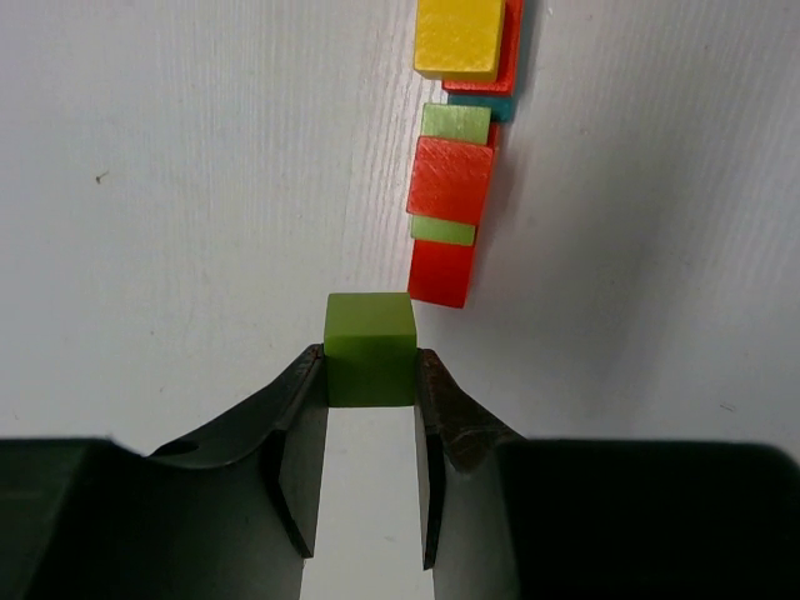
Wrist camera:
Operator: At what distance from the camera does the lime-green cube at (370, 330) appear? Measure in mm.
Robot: About 136mm.
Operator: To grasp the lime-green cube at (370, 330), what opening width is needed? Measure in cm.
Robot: About 2.5cm.
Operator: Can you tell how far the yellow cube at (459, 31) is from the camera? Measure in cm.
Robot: About 14.2cm.
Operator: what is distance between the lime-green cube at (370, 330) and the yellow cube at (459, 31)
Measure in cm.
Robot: About 9.0cm.
